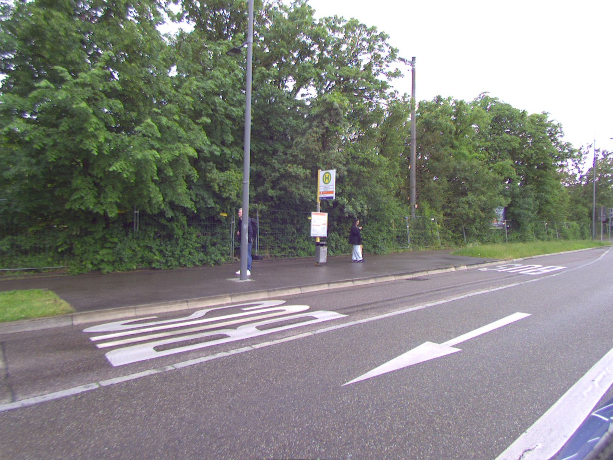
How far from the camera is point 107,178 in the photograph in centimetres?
982

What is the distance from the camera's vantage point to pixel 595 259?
1951cm

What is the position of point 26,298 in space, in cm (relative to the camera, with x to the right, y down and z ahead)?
(-522, 123, 699)

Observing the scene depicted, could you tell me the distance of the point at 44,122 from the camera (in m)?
9.95

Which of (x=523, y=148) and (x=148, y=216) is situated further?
(x=523, y=148)

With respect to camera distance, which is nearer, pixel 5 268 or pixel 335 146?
pixel 5 268

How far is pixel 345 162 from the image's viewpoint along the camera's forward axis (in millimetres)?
18405

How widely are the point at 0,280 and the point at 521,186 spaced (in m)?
36.9

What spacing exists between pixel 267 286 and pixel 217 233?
18.3 feet

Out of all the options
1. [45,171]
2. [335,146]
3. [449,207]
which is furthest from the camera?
[449,207]

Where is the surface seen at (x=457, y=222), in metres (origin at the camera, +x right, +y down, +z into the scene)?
(10.35, -0.51, 26.29)

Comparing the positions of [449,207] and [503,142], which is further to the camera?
[503,142]

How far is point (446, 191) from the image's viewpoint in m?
28.0

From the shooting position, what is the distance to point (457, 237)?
26747mm

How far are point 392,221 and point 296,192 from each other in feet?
25.4

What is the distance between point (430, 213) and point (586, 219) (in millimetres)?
35499

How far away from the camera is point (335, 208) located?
60.1 ft

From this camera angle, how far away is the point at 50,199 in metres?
9.99

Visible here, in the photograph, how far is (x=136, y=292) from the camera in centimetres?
779

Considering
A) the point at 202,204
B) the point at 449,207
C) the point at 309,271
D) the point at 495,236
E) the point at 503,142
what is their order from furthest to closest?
the point at 503,142
the point at 495,236
the point at 449,207
the point at 202,204
the point at 309,271

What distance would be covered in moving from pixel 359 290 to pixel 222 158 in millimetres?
7551

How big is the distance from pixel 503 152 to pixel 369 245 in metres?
20.7

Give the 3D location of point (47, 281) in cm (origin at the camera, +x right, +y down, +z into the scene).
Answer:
(-676, 128, 978)
